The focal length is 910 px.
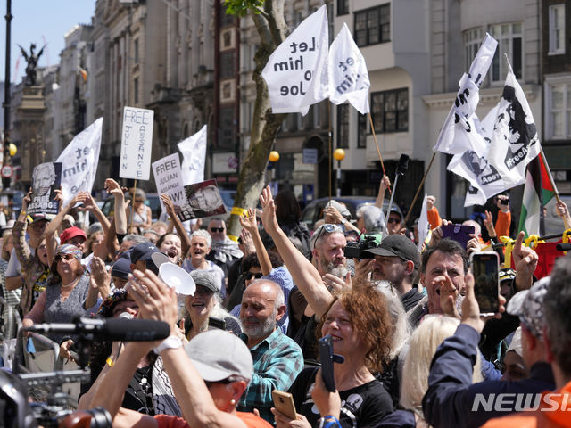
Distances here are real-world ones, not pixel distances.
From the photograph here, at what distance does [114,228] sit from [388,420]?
6.53 m

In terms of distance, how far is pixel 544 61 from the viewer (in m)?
30.2

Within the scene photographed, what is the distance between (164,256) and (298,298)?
1259 millimetres

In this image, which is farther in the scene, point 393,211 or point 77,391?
point 393,211

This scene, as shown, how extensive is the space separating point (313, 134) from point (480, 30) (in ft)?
33.7

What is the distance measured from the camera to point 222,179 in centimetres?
5025

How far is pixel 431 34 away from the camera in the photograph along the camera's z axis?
34380 mm

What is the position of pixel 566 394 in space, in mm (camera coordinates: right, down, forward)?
(798, 514, 2575)

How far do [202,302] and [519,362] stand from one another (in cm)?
233

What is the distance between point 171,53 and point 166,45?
13.6 feet

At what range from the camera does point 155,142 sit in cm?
6699

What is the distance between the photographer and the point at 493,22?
31.8 m

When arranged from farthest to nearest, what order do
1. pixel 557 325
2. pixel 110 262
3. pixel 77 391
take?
pixel 110 262, pixel 77 391, pixel 557 325

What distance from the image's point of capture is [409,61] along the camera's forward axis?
113ft

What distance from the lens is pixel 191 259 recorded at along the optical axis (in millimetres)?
9038

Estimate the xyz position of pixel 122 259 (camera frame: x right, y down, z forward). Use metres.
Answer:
(-1.28, 0.35, 7.11)

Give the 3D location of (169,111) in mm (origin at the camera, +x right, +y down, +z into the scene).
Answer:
(-8082, -7153, 62836)

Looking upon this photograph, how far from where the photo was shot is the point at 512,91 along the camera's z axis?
30.0 feet

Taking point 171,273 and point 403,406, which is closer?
point 403,406

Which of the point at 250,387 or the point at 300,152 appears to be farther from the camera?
the point at 300,152

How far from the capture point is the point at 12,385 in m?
2.48

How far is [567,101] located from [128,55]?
4948 centimetres

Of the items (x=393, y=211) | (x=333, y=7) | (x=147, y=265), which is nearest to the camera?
(x=147, y=265)
